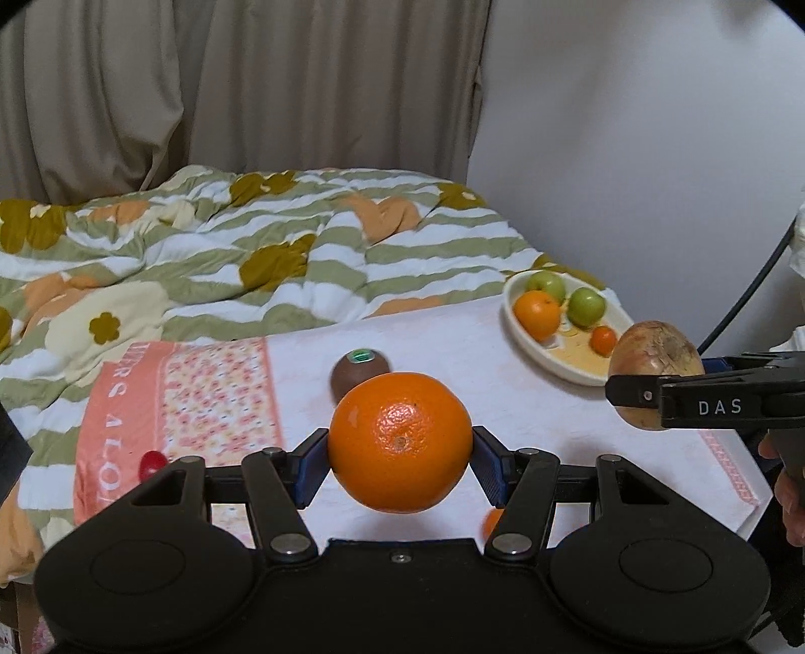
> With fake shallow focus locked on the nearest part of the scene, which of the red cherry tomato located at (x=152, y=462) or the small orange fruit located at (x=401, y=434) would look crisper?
the small orange fruit
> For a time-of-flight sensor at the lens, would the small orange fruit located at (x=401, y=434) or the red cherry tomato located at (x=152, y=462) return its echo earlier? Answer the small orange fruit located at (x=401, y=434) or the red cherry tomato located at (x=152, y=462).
the small orange fruit
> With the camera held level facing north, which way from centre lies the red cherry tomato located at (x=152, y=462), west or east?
west
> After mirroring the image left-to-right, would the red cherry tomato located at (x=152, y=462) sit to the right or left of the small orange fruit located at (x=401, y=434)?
right
